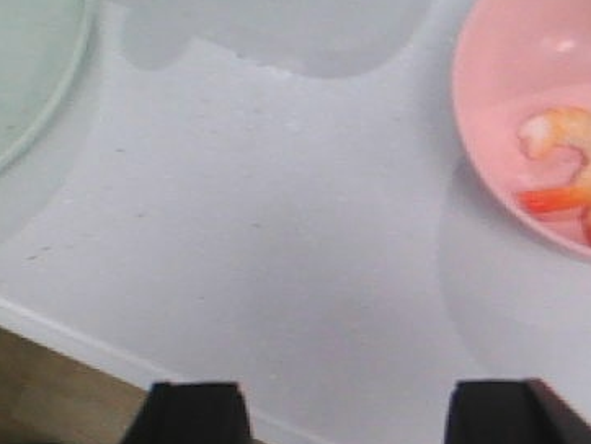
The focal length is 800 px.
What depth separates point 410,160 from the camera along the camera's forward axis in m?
0.342

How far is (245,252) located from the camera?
33.3 cm

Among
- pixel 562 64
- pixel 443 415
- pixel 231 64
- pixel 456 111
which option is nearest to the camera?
pixel 456 111

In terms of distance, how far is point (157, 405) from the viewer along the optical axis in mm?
104

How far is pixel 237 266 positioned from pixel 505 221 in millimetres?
113

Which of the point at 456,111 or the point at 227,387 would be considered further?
the point at 456,111

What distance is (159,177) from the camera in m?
0.344

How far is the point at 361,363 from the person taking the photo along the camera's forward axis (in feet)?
1.043

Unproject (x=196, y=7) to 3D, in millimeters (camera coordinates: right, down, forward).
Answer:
(-44, -97, 367)

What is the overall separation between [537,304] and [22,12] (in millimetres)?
256

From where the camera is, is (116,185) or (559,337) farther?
(116,185)

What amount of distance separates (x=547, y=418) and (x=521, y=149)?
248 mm

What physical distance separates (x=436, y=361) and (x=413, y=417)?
2.3 cm

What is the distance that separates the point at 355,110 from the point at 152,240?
4.06 inches

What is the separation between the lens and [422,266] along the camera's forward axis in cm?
32.8

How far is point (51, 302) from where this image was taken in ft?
1.086

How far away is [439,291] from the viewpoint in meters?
0.325

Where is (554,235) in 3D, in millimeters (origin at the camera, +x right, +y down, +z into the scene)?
(86, 5, 263)

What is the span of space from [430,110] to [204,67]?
3.98 inches

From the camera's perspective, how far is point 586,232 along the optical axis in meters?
0.312

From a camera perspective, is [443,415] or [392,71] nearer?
[443,415]

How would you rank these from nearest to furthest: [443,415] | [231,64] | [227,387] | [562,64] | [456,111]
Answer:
[227,387], [456,111], [443,415], [562,64], [231,64]

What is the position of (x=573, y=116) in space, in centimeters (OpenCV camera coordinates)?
(11.4, -4.3, 32.6)
